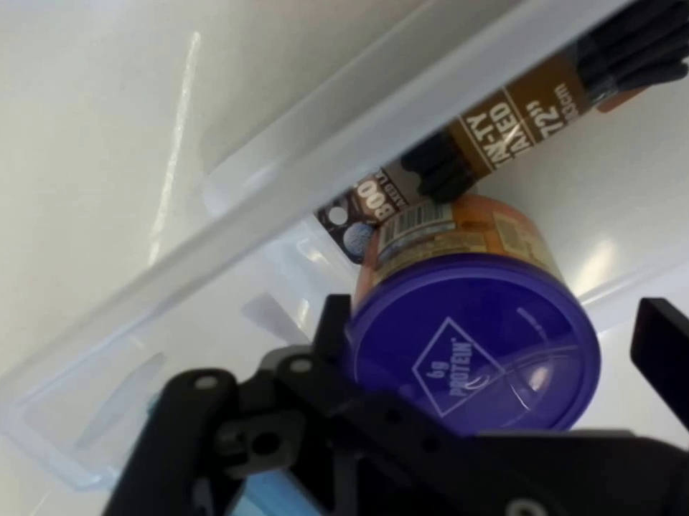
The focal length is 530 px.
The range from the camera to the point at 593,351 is 17 cm.
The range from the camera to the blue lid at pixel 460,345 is 18 cm.
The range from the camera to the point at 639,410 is 27 cm.
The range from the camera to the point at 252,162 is 24 cm.
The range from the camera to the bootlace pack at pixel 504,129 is 19 cm.
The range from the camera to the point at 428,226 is 20 cm.
